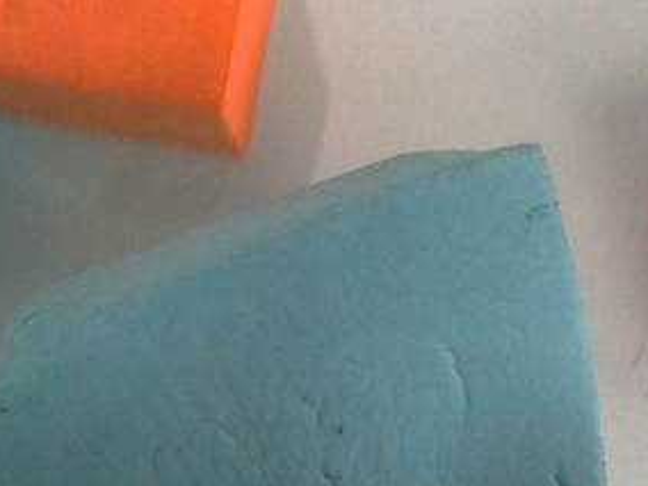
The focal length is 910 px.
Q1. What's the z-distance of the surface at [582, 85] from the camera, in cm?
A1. ~22.7 centimetres.

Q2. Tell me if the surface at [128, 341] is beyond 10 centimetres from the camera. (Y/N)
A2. N.

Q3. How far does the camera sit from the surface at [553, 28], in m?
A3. ~0.227 metres.

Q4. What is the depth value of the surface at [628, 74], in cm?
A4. ~22.7 centimetres.

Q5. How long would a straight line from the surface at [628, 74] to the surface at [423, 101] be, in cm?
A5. ~4.9 centimetres.

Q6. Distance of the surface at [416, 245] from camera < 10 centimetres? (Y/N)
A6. Y.

